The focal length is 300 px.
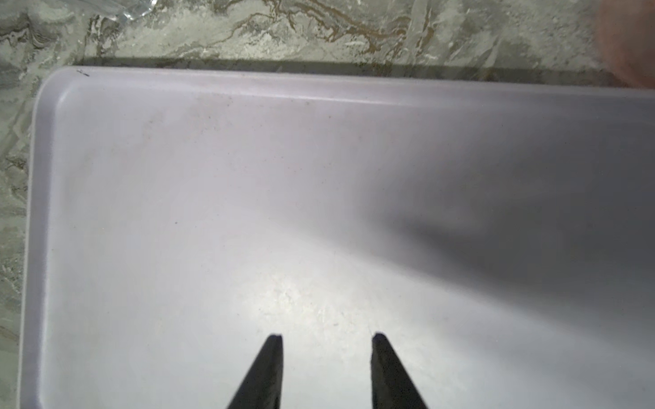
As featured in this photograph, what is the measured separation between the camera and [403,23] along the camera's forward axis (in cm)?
14.4

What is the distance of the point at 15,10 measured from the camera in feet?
0.75

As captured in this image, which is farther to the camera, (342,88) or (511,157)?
(342,88)

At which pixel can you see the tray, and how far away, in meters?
[190,198], 0.186 meters

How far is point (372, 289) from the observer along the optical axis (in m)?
0.16

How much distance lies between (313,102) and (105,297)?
0.19m

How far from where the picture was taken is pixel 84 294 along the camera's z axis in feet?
0.73

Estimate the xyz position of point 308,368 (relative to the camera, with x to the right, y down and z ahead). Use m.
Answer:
(-0.010, 0.083, 0.171)

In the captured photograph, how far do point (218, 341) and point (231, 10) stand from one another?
0.19 m

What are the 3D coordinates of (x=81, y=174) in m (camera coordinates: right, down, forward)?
(-0.175, -0.020, 0.213)

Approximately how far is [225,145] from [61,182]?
0.14 m

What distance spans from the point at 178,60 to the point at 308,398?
203 mm

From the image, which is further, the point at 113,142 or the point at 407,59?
the point at 113,142

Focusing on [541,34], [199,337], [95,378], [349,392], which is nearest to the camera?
[541,34]

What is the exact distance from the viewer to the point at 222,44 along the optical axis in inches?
6.94

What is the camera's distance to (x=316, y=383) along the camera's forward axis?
0.558ft

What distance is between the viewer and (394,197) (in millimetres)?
149

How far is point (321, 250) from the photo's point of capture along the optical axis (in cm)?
16.3
